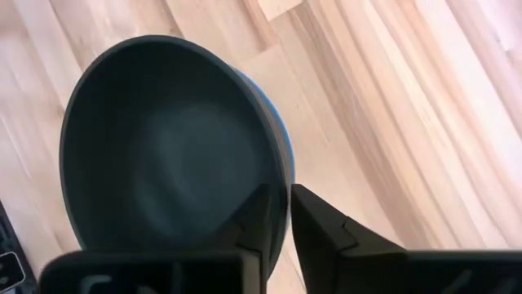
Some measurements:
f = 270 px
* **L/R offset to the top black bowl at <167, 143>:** left: 7.2 cm
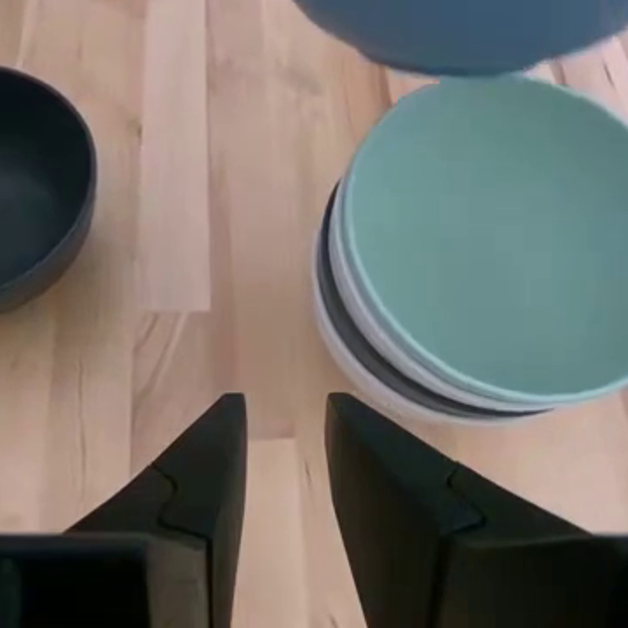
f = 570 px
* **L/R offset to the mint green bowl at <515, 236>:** right: 12.4 cm
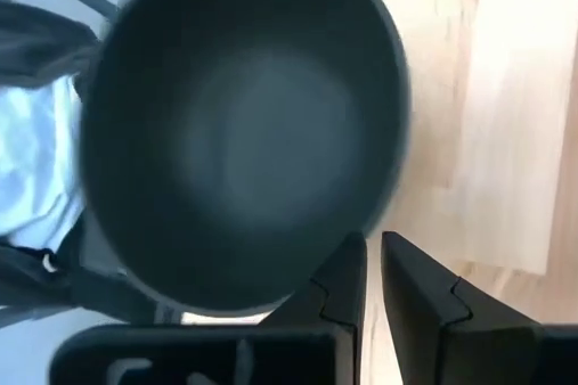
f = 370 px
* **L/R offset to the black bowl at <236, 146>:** left: 6.8 cm
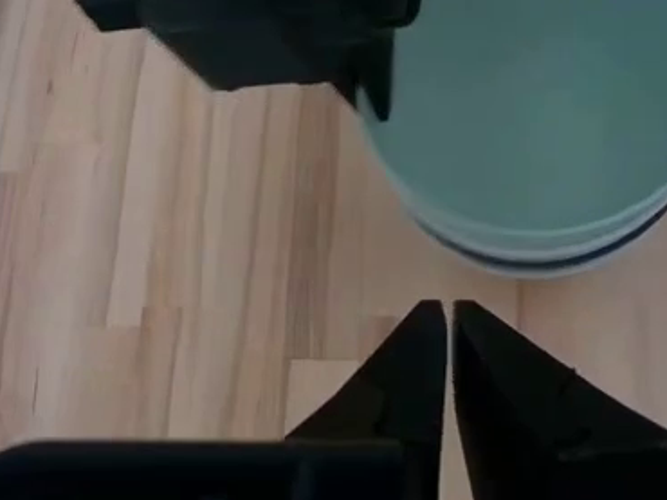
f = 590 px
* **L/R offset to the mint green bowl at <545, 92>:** right: 5.9 cm
